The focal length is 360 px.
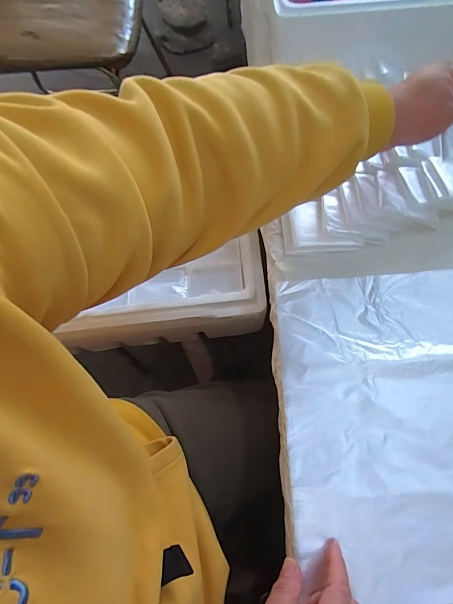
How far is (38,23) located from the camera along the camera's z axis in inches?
33.40

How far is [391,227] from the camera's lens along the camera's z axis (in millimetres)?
402

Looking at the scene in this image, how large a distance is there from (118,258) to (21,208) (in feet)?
0.175

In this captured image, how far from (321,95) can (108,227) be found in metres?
0.198

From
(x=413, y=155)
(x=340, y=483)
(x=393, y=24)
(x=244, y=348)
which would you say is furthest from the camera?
(x=244, y=348)

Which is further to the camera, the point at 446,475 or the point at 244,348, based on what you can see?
the point at 244,348

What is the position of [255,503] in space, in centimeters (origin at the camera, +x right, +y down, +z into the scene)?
(3.7, 25.1, 42.2)

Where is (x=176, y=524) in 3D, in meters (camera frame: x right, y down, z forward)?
(-0.047, 0.215, 0.336)

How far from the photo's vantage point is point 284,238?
1.371 feet

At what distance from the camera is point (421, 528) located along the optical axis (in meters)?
0.300

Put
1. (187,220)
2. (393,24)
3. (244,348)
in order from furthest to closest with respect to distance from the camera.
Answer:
(244,348), (393,24), (187,220)

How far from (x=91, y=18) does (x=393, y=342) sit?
2.966 ft

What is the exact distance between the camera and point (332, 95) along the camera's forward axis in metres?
0.284

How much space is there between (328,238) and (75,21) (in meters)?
0.792

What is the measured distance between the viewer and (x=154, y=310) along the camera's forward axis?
47.5cm

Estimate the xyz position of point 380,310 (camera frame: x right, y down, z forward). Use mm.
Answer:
(173, 10, 381)

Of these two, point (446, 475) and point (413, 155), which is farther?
point (413, 155)

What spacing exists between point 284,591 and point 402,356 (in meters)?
0.244

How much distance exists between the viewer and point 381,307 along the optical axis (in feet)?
1.251

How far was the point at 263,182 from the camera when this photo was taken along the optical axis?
275 mm

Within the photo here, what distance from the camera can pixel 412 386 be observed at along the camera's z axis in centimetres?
34.5

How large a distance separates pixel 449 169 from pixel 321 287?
21.0cm

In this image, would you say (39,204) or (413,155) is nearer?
(39,204)
